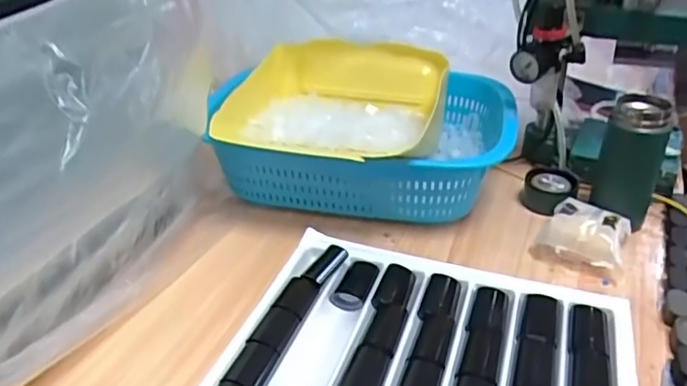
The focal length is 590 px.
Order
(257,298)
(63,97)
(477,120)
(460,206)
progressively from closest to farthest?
(63,97), (257,298), (460,206), (477,120)

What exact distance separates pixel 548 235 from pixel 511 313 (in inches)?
4.80

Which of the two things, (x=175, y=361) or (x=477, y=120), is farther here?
(x=477, y=120)

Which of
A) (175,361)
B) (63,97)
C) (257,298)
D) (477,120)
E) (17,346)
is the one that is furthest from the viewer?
(477,120)

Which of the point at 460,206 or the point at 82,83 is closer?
the point at 82,83

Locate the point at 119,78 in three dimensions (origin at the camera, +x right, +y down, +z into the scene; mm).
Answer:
(-162, -83, 427)

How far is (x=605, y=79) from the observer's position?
3.306 feet

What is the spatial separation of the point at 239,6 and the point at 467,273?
2.408 ft

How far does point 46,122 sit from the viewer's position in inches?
14.50

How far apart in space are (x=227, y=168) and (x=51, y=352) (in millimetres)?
315

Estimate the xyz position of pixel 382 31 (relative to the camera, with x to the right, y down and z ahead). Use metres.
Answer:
(0.057, -0.234, 0.858)

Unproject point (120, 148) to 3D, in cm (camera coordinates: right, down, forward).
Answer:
(-16.5, -3.3, 43.5)

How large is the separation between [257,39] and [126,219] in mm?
621

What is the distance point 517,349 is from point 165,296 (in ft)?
1.129

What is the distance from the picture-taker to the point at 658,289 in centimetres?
61.1

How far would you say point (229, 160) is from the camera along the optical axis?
2.360ft

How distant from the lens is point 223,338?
1.785 feet

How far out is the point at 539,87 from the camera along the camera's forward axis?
0.743m

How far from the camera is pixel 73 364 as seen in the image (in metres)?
0.531

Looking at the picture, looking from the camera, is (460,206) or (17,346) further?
(460,206)

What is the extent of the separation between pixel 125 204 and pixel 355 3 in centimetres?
44.2

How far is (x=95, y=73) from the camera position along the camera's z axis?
0.405 metres

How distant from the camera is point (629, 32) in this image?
0.691 metres
